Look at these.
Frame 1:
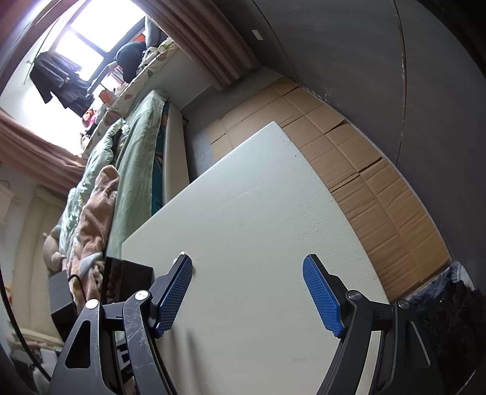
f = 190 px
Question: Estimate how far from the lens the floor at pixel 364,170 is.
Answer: 57.1 centimetres

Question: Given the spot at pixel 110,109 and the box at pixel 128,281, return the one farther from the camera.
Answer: The spot at pixel 110,109

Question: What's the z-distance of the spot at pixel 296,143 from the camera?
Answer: 78.3 centimetres

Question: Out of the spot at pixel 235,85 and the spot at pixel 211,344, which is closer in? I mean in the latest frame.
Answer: The spot at pixel 211,344

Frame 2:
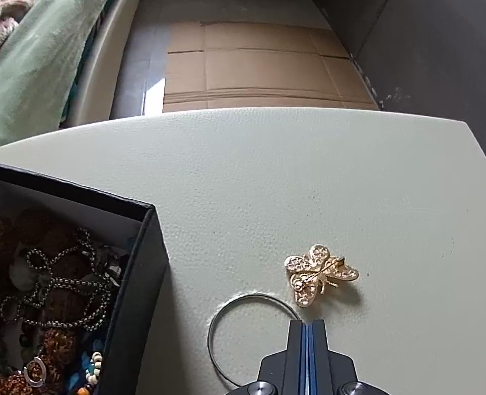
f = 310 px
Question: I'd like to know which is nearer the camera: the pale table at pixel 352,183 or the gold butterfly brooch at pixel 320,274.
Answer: The gold butterfly brooch

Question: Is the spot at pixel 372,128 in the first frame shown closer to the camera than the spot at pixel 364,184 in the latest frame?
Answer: No

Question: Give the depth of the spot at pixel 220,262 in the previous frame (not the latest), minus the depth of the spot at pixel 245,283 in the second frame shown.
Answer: 6.4 centimetres

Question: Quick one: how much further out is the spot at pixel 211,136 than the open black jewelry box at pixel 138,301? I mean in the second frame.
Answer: 9.2 centimetres

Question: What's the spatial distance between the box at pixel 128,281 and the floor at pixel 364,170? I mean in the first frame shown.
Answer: 74.7 centimetres

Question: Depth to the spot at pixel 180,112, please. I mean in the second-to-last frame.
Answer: 138.1 centimetres

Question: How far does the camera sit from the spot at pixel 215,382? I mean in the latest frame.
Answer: 12.9 centimetres

